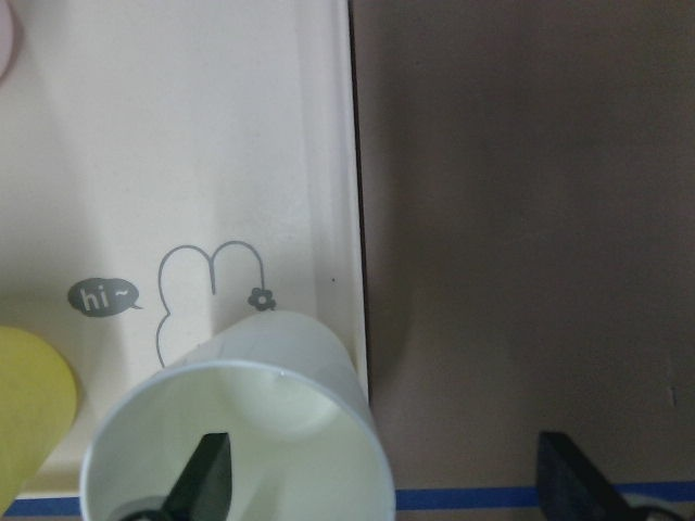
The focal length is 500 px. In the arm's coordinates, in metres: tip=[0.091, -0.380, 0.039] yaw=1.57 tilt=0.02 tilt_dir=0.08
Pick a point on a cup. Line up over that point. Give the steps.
Cup: pixel (274, 382)
Where the gripper would land: (389, 442)
Gap right in the image ≈ -0.044 m
Gap up in the image ≈ 0.003 m
Image right, in the arm's axes = (cos(yaw), sin(yaw)) = (cos(1.57), sin(1.57)) = (0.001, 1.000)
Image up, in the arm's axes = (-sin(yaw), cos(yaw)) = (-1.000, 0.001)
Move = gap right × image right + gap up × image up = -0.044 × (0.001, 1.000) + 0.003 × (-1.000, 0.001) = (-0.003, -0.044) m
New position = tip + move = (0.091, -0.380) + (-0.003, -0.044) = (0.088, -0.424) m
Length of the move = √((-0.003)² + (-0.044)²) = 0.044 m
Already lined up (within 0.02 m)? 0.044 ≥ 0.02, so no
